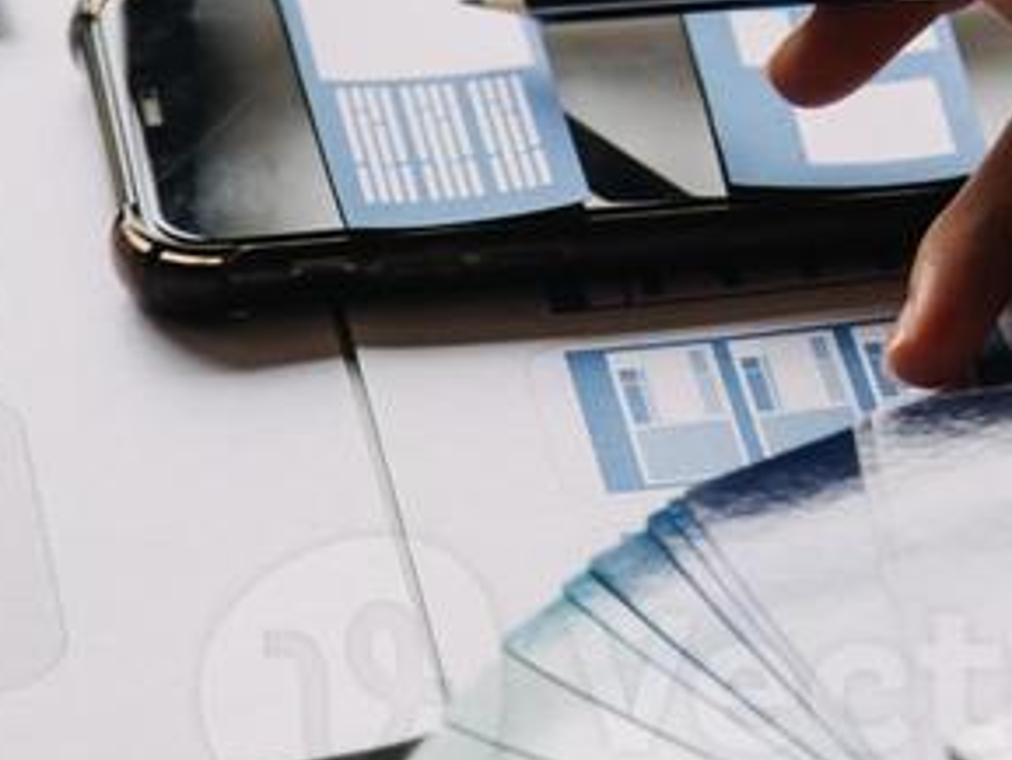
The estimated depth of pixel x=453, y=506 from the camera is 87.0 cm.
The camera is separated from the smartphone at x=295, y=229 by 90.2 cm.
The distance from the camera to pixel x=600, y=663 is 83.4 cm.
Taking depth into account, the smartphone at x=295, y=229 and pixel x=936, y=583 are 12.1 cm apart.
Looking through the camera, pixel x=936, y=583 is about 83.7 cm away.
The range from the camera to pixel x=400, y=215 is 90.5 cm.
